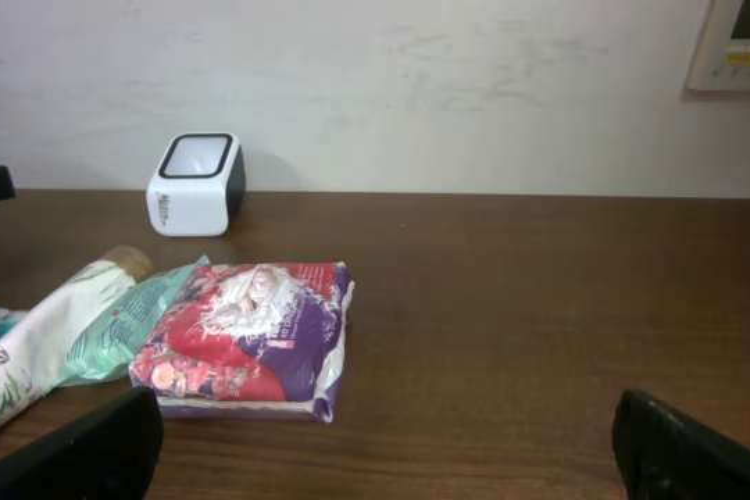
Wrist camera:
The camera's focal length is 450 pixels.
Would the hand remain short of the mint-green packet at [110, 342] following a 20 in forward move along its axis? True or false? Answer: false
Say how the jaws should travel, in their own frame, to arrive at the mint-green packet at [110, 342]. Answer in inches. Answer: left: 7.2 in / down: 4.4 in / forward: 6.8 in
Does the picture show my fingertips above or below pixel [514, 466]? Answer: above
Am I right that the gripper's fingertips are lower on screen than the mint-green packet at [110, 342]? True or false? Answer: true
